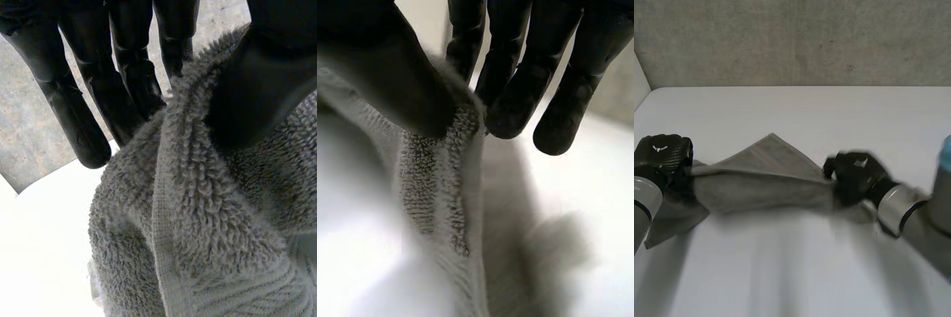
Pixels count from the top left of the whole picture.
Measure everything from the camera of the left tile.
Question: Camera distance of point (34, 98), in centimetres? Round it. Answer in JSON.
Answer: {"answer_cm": 63}

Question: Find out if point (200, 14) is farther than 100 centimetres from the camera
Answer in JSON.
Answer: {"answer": false}

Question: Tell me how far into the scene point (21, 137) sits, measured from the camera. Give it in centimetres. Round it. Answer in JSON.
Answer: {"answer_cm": 65}

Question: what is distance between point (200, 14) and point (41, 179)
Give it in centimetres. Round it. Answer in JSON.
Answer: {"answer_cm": 59}

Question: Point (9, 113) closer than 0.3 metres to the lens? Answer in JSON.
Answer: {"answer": false}

